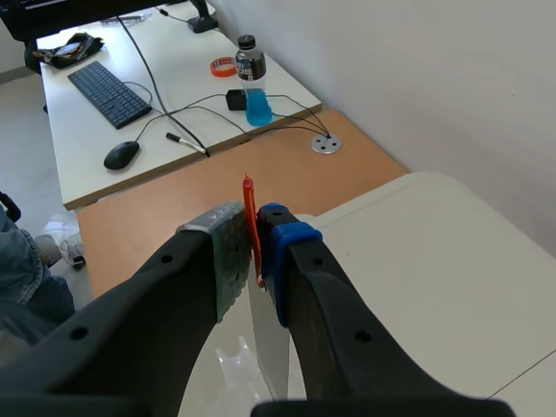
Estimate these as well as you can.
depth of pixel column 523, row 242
~44.4 centimetres
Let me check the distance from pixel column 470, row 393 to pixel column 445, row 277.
~12.6 centimetres
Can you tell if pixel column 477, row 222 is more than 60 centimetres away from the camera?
No
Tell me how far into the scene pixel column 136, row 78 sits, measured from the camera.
~120.8 centimetres
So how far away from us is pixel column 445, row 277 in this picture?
~42.7 centimetres
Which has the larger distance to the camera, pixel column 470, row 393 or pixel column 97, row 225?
Pixel column 97, row 225
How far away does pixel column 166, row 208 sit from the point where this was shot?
~84.7 centimetres
